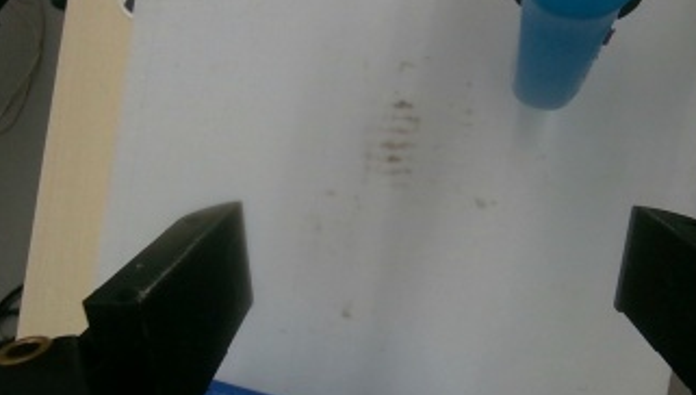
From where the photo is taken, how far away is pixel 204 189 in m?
0.431

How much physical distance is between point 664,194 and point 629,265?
0.311 metres

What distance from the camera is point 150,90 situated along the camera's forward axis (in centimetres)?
44.8

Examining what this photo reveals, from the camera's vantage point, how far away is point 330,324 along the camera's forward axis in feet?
1.299

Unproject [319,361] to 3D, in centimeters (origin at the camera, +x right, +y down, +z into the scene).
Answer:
(-2.3, 13.9, 39.7)

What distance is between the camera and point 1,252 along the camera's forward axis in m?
1.298

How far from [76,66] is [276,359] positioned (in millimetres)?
352

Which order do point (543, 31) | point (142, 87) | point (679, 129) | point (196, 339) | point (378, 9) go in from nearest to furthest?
point (196, 339) < point (543, 31) < point (679, 129) < point (378, 9) < point (142, 87)

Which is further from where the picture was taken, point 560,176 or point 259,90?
point 259,90

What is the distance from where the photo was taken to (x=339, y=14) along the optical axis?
40.8 cm

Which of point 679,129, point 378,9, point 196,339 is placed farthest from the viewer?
point 378,9

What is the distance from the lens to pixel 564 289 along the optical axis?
0.352 m

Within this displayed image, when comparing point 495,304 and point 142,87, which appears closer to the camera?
point 495,304

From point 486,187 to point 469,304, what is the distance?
0.095m

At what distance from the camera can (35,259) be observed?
49.9cm

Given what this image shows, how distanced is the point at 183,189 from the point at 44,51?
1.130 metres

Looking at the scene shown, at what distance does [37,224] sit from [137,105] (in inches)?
6.76

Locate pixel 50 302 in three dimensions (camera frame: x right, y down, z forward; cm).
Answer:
(-29.6, 10.6, 49.1)

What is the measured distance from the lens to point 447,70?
38.3 centimetres

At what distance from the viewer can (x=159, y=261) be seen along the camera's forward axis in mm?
78

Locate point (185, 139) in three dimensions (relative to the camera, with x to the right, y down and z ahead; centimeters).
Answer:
(-14.5, -5.1, 43.8)

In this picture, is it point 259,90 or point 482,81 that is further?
point 259,90
